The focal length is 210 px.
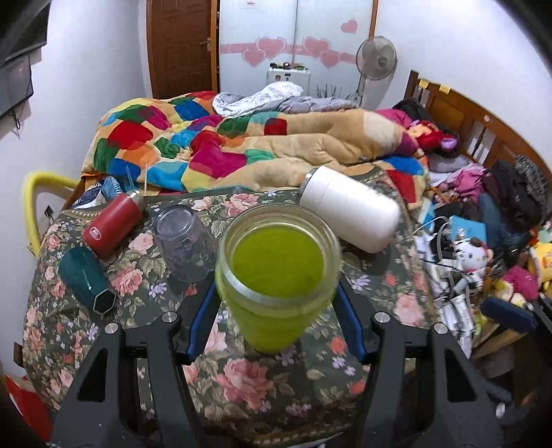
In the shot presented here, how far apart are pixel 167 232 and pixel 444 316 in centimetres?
60.2

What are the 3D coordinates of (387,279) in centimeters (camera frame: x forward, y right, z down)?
(27.1, 16.2, 8.3)

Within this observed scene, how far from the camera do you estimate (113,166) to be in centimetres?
51.0

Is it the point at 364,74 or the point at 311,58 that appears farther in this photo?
the point at 311,58

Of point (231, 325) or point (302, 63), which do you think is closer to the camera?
point (231, 325)

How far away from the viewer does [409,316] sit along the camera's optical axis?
23.2 centimetres

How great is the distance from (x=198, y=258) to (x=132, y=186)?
43.6 cm

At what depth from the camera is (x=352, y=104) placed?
2.414 feet

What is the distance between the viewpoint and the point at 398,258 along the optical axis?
29.5cm

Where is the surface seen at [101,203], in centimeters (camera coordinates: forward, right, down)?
(50.0, -55.5, -6.0)

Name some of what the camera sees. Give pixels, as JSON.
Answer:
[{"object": "green cup", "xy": [278, 276]}]

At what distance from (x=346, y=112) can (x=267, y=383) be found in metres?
0.74

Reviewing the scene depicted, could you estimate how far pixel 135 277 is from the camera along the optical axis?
0.832 ft

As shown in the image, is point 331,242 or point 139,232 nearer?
point 331,242

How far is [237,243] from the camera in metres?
0.10

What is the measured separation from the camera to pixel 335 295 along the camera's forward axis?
9.6cm

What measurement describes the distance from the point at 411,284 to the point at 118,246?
1.554 ft

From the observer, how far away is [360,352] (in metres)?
0.06
